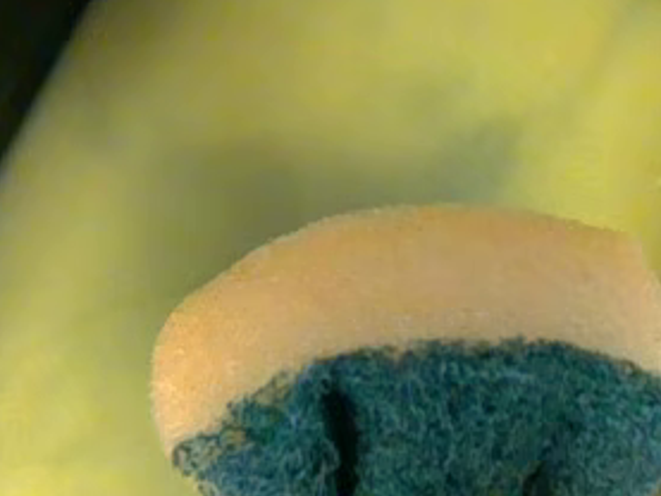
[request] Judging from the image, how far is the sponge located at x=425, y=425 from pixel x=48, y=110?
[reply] 139 mm
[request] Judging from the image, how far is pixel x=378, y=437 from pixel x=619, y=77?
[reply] 143 mm
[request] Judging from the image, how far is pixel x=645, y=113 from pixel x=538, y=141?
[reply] 27 mm
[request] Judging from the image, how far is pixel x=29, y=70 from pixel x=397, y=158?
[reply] 79 mm
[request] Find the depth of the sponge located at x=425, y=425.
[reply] 66 mm
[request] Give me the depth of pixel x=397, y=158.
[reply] 180 mm
